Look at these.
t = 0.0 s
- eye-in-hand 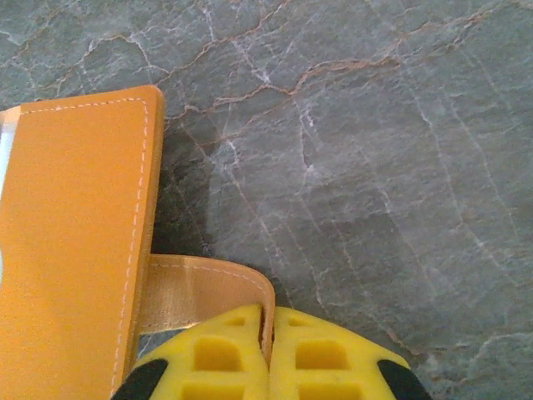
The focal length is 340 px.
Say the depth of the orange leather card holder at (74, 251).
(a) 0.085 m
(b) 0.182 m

(a)

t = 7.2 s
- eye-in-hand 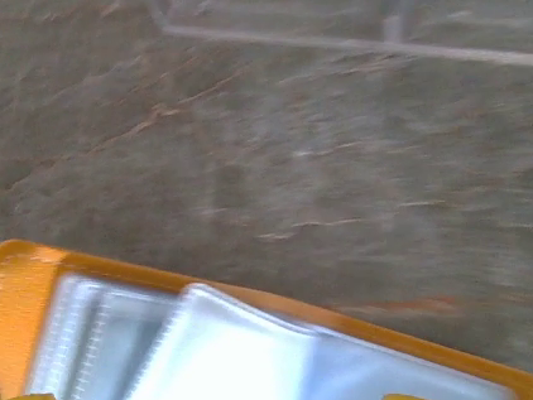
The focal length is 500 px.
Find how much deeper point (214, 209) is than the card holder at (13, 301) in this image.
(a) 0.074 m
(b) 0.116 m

(a)

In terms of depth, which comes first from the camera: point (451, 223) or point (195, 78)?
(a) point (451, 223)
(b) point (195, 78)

(a)

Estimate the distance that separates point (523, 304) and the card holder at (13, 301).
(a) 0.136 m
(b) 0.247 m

(a)

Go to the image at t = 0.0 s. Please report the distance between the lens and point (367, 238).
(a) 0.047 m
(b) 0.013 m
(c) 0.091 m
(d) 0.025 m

(c)

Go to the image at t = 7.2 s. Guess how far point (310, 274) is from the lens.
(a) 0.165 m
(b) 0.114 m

(a)

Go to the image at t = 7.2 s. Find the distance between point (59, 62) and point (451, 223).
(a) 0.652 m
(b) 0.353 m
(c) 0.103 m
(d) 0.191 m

(d)

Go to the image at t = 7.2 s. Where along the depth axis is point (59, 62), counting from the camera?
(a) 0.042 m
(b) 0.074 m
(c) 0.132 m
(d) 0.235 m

(d)

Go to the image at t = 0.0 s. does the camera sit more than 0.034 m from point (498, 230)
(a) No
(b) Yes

(b)

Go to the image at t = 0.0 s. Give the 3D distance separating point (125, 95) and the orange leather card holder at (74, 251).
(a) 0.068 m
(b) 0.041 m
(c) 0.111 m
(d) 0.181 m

(b)

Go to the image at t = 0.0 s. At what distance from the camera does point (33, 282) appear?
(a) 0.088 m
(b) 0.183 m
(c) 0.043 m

(a)

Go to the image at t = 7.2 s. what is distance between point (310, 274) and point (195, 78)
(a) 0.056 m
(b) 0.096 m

(b)

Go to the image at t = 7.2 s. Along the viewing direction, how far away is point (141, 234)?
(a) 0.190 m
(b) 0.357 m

(a)

